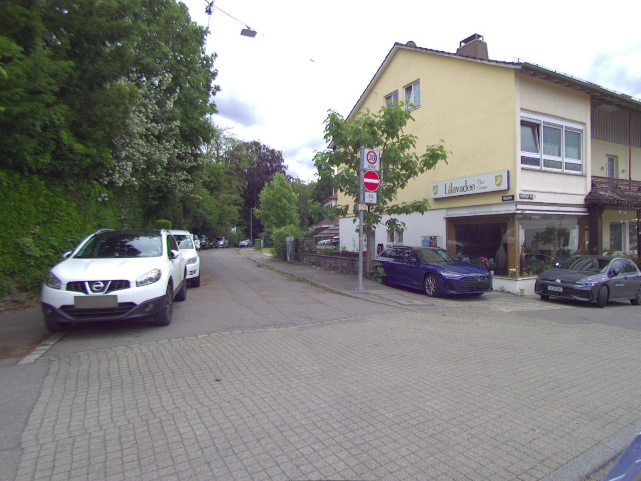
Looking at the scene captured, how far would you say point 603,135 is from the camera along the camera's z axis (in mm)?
17633

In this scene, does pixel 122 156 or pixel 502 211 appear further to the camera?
pixel 502 211

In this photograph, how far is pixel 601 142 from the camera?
17.6 meters

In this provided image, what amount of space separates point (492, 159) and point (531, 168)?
1254 millimetres

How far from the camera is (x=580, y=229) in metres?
14.8

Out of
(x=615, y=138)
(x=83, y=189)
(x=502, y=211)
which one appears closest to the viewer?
(x=83, y=189)

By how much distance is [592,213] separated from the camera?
1465 cm

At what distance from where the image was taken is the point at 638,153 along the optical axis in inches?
758

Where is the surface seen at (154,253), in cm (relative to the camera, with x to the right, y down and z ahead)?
(-340, 26, 824)

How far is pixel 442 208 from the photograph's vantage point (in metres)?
15.6

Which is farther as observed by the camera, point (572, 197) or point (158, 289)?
point (572, 197)

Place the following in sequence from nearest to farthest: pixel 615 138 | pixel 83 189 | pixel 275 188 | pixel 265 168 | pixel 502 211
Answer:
1. pixel 83 189
2. pixel 502 211
3. pixel 615 138
4. pixel 275 188
5. pixel 265 168

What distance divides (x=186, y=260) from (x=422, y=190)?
34.5 ft

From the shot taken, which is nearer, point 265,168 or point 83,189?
point 83,189

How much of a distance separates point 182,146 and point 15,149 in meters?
6.84

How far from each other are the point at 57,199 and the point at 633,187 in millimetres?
22996

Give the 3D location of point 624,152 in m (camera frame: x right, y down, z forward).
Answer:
(14.68, -4.09, 18.68)

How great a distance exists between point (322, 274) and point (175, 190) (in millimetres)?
6084

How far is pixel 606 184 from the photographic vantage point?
14.9 metres

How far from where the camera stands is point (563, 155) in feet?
45.7

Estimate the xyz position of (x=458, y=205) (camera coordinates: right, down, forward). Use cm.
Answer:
(523, -126, 1484)

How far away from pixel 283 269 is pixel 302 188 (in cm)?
4620

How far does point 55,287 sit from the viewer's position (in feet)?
19.4
